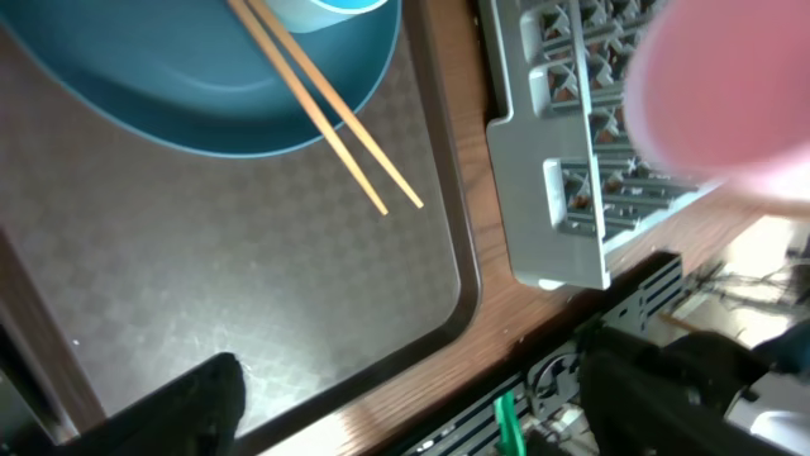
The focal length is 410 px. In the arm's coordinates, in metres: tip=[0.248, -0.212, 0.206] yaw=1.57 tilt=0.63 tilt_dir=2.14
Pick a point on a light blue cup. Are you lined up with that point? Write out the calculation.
Light blue cup: at (310, 20)
Spot straight below the gripper: (241, 241)
Error right in the image ≈ 0.033 m
Error up in the image ≈ 0.131 m
Image right, in the arm's axes = (cos(yaw), sin(yaw)) = (cos(1.57), sin(1.57)) = (0.001, 1.000)
Image up, in the arm's axes = (-sin(yaw), cos(yaw)) = (-1.000, 0.001)
Move = error right × image right + error up × image up = 0.033 × (0.001, 1.000) + 0.131 × (-1.000, 0.001) = (-0.131, 0.033) m
New position = tip + move = (0.248, -0.212) + (-0.131, 0.033) = (0.117, -0.179) m
Length of the move = √((-0.131)² + 0.033²) = 0.135 m
Lined up (within 0.02 m)? 0.135 ≥ 0.02, so no
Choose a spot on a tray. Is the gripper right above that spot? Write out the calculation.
Tray: at (195, 257)
Spot straight below the gripper: (241, 241)
Error right in the image ≈ -0.028 m
Error up in the image ≈ -0.008 m
Image right, in the arm's axes = (cos(yaw), sin(yaw)) = (cos(1.57), sin(1.57)) = (0.001, 1.000)
Image up, in the arm's axes = (-sin(yaw), cos(yaw)) = (-1.000, 0.001)
Move = error right × image right + error up × image up = -0.028 × (0.001, 1.000) + (-0.008) × (-1.000, 0.001) = (0.008, -0.028) m
New position = tip + move = (0.248, -0.212) + (0.008, -0.028) = (0.256, -0.240) m
Length of the move = √(0.008² + (-0.028)²) = 0.029 m
Lined up (within 0.02 m)? 0.029 ≥ 0.02, so no
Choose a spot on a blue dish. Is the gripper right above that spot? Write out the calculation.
Blue dish: at (158, 58)
Spot straight below the gripper: (241, 241)
Error right in the image ≈ -0.042 m
Error up in the image ≈ 0.111 m
Image right, in the arm's axes = (cos(yaw), sin(yaw)) = (cos(1.57), sin(1.57)) = (0.001, 1.000)
Image up, in the arm's axes = (-sin(yaw), cos(yaw)) = (-1.000, 0.001)
Move = error right × image right + error up × image up = -0.042 × (0.001, 1.000) + 0.111 × (-1.000, 0.001) = (-0.111, -0.042) m
New position = tip + move = (0.248, -0.212) + (-0.111, -0.042) = (0.137, -0.254) m
Length of the move = √((-0.111)² + (-0.042)²) = 0.119 m
Lined up (within 0.02 m)? 0.119 ≥ 0.02, so no
